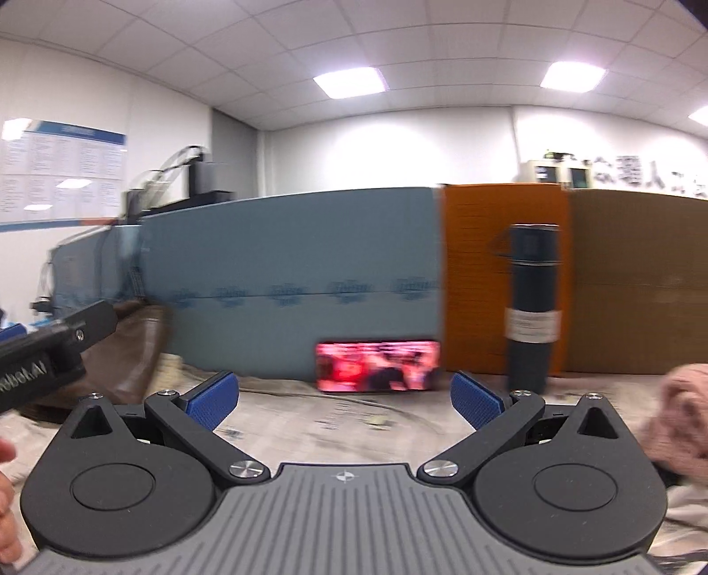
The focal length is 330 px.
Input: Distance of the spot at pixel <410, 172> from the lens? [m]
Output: 3.708 m or so.
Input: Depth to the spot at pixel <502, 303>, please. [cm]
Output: It's roughly 42.2 cm from the lens.
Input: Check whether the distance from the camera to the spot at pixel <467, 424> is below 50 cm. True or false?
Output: True.
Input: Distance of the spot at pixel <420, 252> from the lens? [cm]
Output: It's about 42.4 cm away.
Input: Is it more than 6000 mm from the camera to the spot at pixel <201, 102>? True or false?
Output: False.
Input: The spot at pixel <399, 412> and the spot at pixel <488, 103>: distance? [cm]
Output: 410.2 cm or so.
